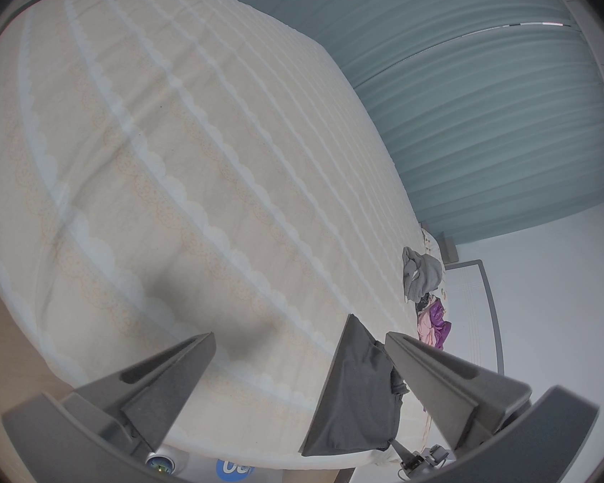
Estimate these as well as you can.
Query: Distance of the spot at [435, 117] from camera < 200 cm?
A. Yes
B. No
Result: A. Yes
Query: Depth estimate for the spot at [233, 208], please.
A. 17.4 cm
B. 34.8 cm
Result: A. 17.4 cm
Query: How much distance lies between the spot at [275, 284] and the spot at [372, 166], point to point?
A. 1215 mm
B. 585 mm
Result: B. 585 mm
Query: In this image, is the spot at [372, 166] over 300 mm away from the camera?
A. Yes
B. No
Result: A. Yes
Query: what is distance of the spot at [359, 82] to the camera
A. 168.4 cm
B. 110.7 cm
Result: B. 110.7 cm
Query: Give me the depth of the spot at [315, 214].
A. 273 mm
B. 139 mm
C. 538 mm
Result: A. 273 mm
